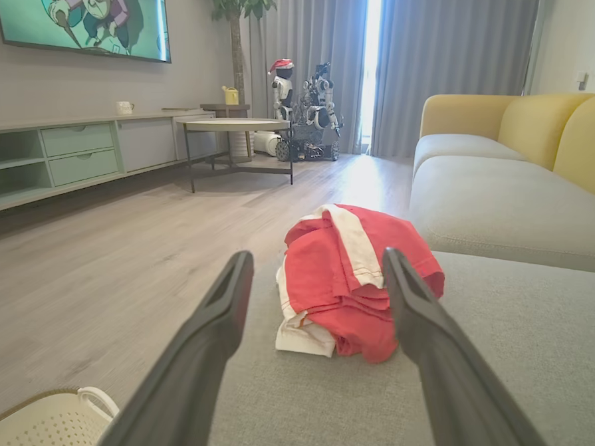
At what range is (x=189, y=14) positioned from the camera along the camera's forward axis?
116.15 inches

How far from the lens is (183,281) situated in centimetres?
118.6

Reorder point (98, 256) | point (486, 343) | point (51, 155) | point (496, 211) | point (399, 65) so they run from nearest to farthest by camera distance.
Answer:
point (486, 343) → point (496, 211) → point (98, 256) → point (51, 155) → point (399, 65)

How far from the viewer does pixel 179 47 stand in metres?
2.87

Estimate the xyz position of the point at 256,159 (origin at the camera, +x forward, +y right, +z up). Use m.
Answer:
(3.523, -0.428, 0.673)

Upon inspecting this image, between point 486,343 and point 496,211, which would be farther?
point 496,211

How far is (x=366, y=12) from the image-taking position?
3453 mm

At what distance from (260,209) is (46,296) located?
3.588 ft

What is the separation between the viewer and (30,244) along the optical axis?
147.6 cm

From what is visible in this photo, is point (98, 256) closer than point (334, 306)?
No

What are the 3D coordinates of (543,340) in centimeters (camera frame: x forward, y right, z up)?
(30.9, 25.1, -12.0)

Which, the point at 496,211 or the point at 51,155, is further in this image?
the point at 51,155

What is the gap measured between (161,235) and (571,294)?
1.56 metres

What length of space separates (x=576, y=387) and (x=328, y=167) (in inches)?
115.89

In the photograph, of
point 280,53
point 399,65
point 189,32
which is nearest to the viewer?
point 189,32

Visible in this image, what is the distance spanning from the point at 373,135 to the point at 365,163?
0.65 m

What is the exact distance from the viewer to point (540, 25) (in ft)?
9.03

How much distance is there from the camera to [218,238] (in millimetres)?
1541

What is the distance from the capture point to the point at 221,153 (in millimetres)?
3162

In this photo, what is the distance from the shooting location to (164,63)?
2.67m

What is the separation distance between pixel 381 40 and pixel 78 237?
134.12 inches

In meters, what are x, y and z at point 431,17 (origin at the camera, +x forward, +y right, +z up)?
(3.257, 1.366, 2.107)

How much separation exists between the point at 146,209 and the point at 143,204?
0.10m
